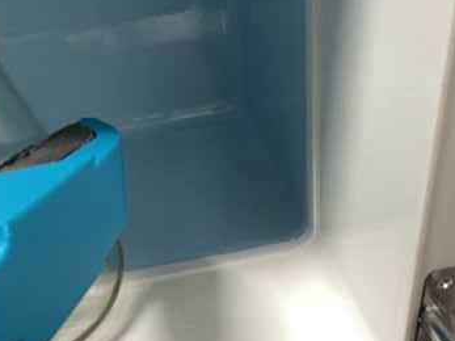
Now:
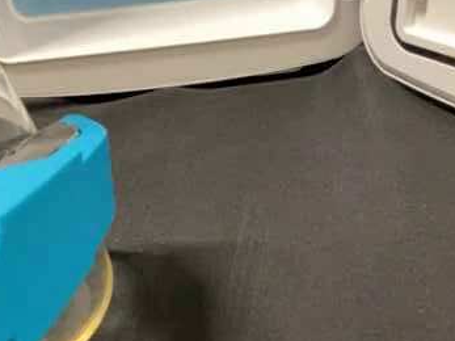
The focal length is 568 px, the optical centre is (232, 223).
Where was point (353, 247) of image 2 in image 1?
out of view
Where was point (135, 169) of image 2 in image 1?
out of view
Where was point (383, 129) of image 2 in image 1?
out of view
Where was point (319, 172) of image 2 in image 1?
out of view
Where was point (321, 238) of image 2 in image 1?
out of view
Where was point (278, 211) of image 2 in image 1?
out of view
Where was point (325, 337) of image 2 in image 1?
out of view
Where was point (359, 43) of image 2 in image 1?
out of view
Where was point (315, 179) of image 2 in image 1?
out of view
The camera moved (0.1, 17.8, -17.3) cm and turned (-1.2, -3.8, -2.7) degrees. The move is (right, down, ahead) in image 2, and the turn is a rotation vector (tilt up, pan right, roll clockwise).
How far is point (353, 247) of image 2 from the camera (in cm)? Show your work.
Same point in image 1: out of view, so can't triangulate
Depth ~ 22.9 cm
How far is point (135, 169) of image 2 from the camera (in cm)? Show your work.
Same point in image 1: out of view, so can't triangulate
Depth ~ 29.3 cm
